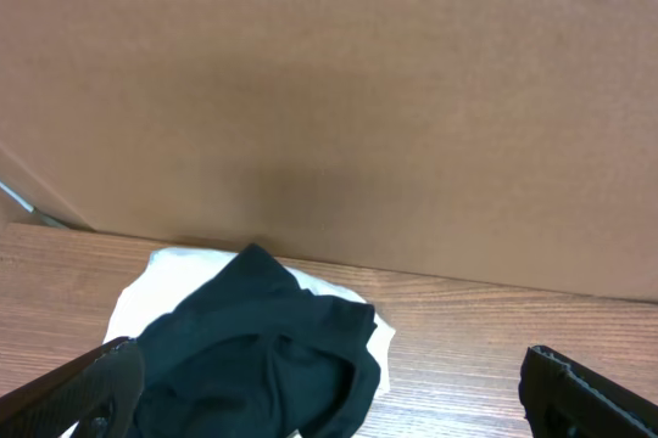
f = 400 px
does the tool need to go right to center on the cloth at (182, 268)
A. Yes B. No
B

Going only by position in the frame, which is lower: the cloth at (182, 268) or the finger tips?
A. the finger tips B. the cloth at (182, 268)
A

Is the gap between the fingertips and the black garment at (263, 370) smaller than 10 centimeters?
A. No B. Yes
A

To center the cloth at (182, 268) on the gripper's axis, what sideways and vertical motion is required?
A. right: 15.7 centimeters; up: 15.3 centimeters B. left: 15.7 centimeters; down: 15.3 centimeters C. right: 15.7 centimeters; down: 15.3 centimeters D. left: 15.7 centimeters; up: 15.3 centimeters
B

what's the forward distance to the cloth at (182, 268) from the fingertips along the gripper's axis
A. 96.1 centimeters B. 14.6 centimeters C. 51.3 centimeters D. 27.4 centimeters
D

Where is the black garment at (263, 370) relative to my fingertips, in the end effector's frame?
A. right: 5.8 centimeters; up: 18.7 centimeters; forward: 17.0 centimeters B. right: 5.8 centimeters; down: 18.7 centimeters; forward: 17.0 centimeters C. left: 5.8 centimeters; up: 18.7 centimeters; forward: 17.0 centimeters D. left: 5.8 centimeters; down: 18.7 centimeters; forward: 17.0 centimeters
D

